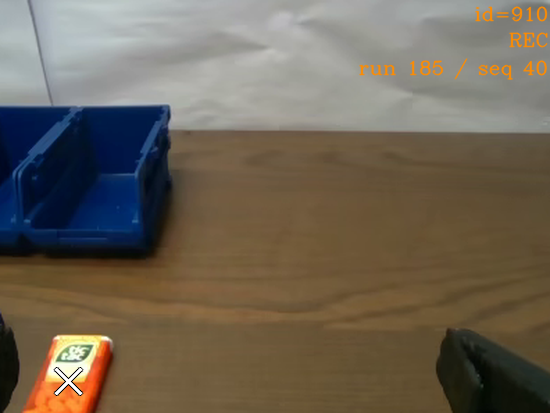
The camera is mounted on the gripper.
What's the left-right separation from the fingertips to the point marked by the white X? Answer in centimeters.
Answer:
9.7 centimetres to the left
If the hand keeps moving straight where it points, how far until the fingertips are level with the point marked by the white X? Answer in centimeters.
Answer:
10.3 centimetres
